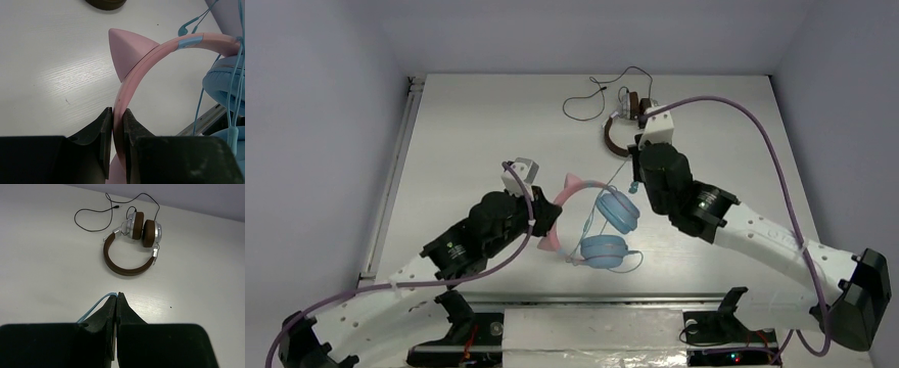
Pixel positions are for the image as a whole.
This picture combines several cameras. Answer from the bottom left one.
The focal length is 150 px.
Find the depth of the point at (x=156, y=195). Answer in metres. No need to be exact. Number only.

0.54

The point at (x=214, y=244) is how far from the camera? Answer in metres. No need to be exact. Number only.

0.52

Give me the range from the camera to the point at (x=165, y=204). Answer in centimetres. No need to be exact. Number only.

57

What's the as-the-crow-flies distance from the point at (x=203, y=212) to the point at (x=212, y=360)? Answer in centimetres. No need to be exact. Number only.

67

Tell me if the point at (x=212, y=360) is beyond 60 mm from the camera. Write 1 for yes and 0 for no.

0

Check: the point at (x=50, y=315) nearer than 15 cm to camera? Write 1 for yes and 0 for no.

0

